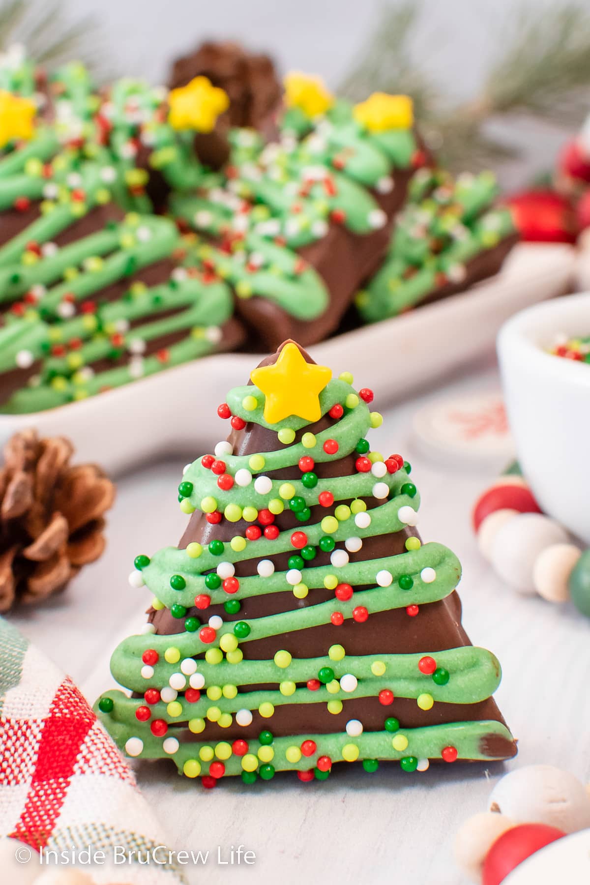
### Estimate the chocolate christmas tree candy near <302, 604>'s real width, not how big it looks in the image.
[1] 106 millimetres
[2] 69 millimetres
2

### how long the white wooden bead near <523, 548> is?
15 millimetres

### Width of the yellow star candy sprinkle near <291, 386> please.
12 millimetres

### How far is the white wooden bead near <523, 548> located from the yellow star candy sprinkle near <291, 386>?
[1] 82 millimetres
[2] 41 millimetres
1

